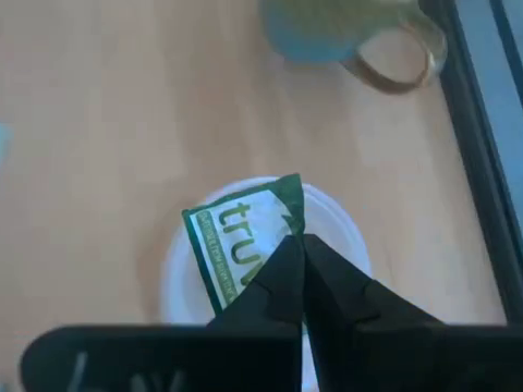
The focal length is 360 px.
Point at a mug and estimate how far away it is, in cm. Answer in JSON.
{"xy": [319, 31], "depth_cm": 22.0}
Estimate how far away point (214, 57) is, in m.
0.27
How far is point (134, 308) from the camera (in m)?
0.23
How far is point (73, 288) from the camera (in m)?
0.23
